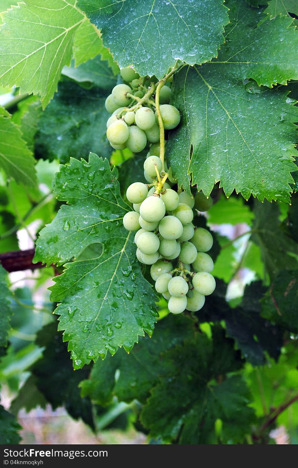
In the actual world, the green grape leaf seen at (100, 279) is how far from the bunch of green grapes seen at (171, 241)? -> Just about 71 millimetres.
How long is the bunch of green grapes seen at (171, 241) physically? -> It comes to about 111 millimetres.
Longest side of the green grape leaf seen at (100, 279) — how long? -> Roughly 150 millimetres at its longest.
